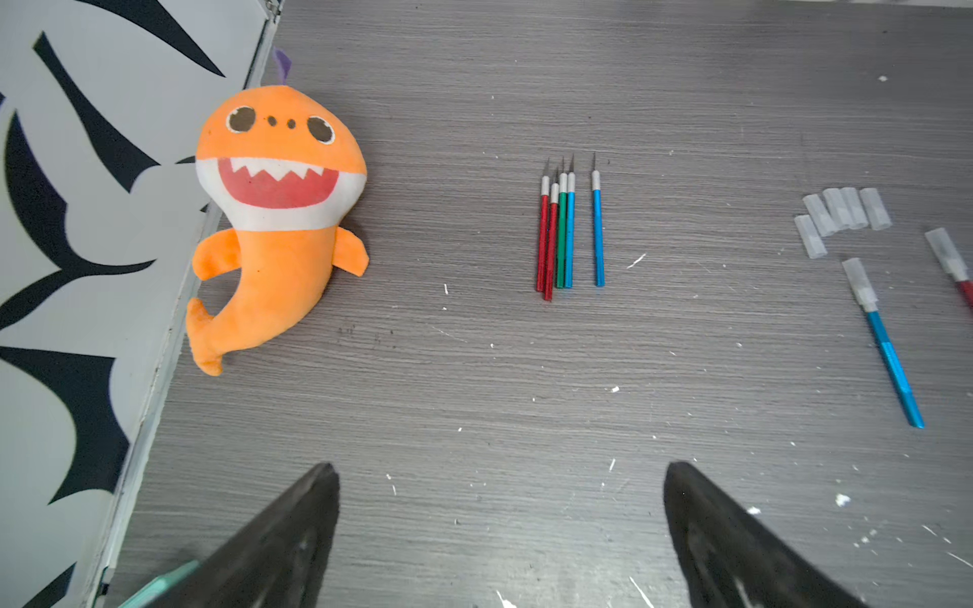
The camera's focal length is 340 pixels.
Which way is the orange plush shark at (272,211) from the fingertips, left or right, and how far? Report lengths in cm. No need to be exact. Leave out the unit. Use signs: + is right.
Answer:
-18
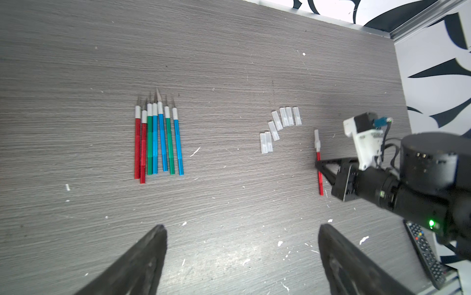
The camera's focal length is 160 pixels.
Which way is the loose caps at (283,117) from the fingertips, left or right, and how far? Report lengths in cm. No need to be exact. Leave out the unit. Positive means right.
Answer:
+10
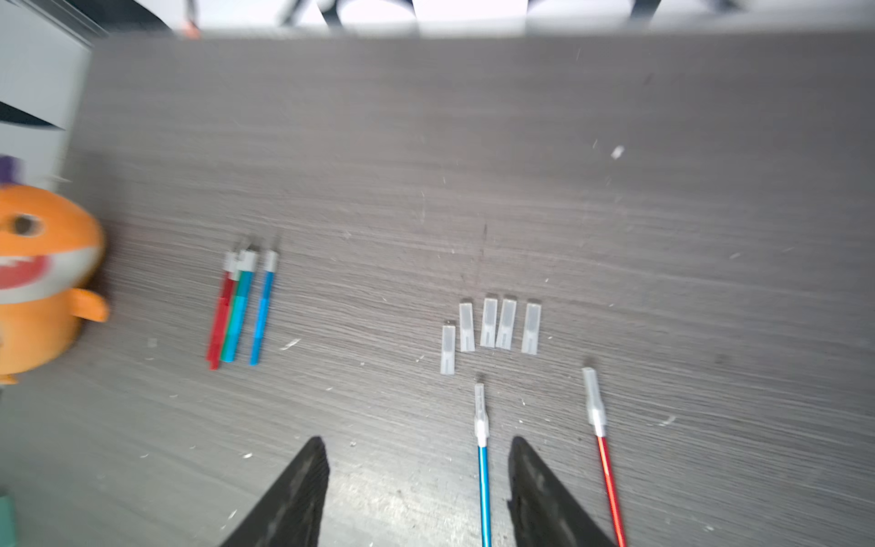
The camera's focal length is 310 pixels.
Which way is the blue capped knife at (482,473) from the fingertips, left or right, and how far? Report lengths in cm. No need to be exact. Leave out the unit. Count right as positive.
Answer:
+5
